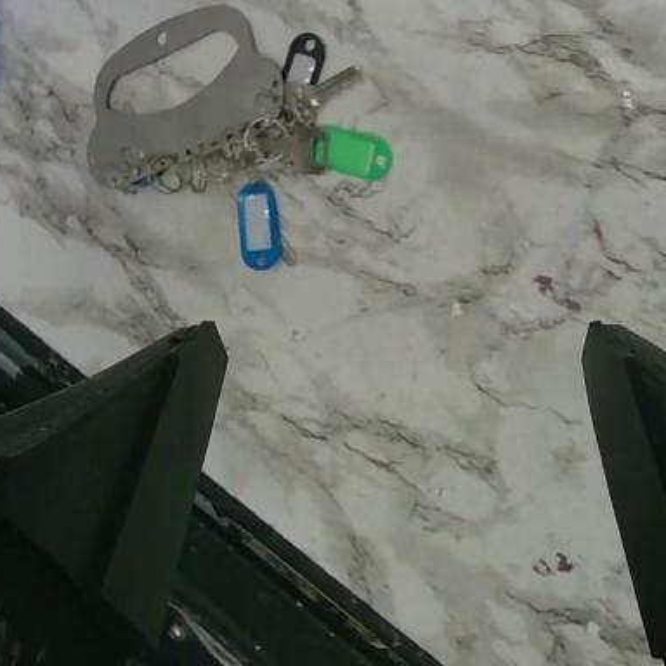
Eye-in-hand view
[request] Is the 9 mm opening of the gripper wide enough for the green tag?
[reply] No.
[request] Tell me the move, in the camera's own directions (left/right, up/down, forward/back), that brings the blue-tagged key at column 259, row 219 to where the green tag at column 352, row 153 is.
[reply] Right: 54 mm; up: 32 mm; back: 25 mm.
